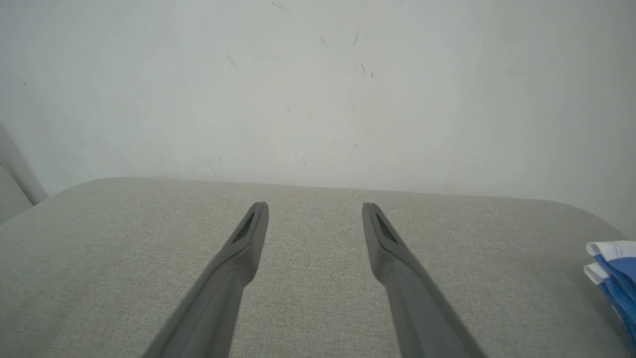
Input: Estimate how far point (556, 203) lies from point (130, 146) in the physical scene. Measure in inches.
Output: I'd say 39.4 inches.
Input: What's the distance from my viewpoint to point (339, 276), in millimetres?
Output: Point (339, 276) sits about 271 millimetres away.
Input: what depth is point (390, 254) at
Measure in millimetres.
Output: It's 78 millimetres away.
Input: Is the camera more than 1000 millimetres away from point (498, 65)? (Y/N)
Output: N
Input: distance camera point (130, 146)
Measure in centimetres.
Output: Point (130, 146) sits about 66.9 centimetres away.
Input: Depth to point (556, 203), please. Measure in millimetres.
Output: 438 millimetres or so.
